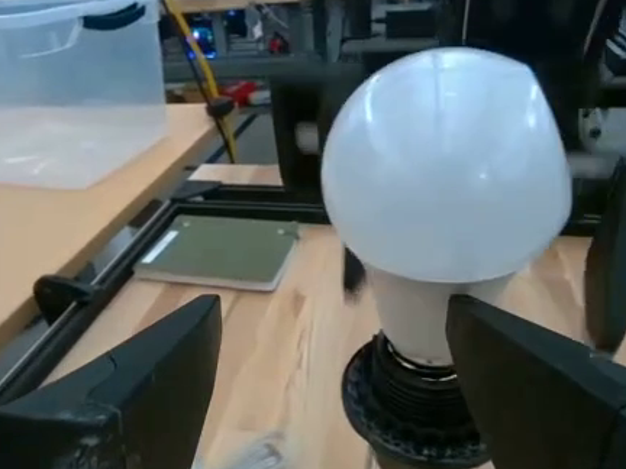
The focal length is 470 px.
**Question:** Range to the spot at pixel (525, 222)?
**Answer:** 4.0 inches

**Question:** I'd like the distance from the camera to the spot at pixel (22, 216).
**Answer:** 26.3 inches

**Question:** Is the spot at pixel (142, 368) at less than 1 inch from the camera? Return a boolean.
**Answer:** false

**Question:** Compare the depth of the spot at pixel (164, 174) and the spot at pixel (258, 136); which is closer to the camera?
**Answer:** the spot at pixel (164, 174)

**Question:** Tell me how far into the scene the spot at pixel (416, 131) sits, measured from the camera.
**Answer:** 4.1 inches

**Question:** How far back from the lens is the spot at pixel (152, 278)?
**Answer:** 21.4 inches

**Question:** Quick check: how far is the spot at pixel (22, 216) from the spot at pixel (164, 174)?
**Answer:** 8.6 inches

